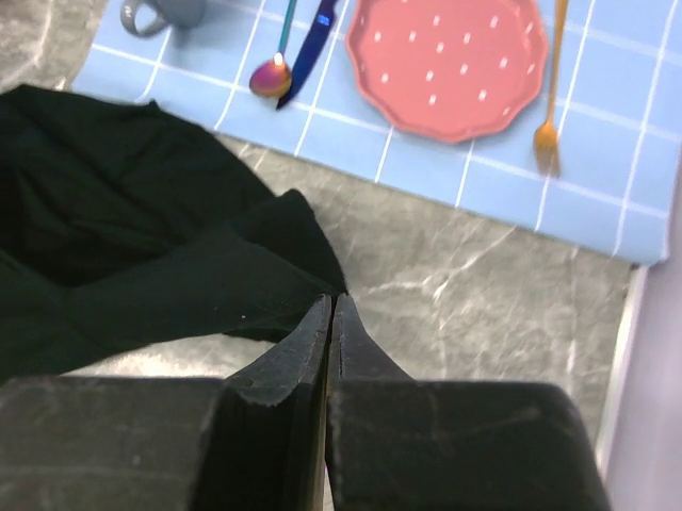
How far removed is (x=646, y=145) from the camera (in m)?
0.424

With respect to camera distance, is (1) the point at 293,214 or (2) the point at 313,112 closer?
(1) the point at 293,214

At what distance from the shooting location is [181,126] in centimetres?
40.8

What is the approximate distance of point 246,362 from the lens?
39.8cm

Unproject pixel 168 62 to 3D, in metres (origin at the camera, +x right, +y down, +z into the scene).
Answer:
(-0.183, -0.194, 0.421)

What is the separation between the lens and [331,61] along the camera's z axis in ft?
1.391

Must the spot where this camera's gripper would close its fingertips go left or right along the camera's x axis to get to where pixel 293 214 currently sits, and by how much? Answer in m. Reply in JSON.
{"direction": "left", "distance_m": 0.042}

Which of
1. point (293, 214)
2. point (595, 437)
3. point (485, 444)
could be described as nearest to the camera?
point (485, 444)

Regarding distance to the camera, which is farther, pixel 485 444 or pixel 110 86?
pixel 110 86

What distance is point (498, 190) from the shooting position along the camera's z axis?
41.5 centimetres

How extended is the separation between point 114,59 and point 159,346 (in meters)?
0.293

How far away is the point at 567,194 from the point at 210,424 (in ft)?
1.488

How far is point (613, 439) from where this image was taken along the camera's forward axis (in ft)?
1.323

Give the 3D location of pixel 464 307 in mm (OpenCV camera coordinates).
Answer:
(111, 52, 407)

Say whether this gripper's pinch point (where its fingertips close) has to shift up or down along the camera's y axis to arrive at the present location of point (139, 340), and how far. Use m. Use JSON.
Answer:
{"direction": "down", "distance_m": 0.057}

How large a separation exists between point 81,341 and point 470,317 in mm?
360

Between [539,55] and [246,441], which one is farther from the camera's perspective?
[539,55]

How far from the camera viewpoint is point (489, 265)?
16.18 inches

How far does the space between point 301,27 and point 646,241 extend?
1.348 feet

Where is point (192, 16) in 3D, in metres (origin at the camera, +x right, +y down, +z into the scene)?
(-0.155, -0.235, 0.410)

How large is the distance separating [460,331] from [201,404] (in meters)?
0.396

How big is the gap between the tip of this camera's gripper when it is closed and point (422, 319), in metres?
0.271

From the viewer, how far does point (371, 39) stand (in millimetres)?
419

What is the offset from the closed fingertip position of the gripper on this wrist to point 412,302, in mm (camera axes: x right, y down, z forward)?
(67, 29, 257)

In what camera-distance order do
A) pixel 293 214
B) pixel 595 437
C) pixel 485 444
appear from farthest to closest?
1. pixel 595 437
2. pixel 293 214
3. pixel 485 444

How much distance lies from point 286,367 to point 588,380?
417 mm

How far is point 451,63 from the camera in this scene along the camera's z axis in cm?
41.9
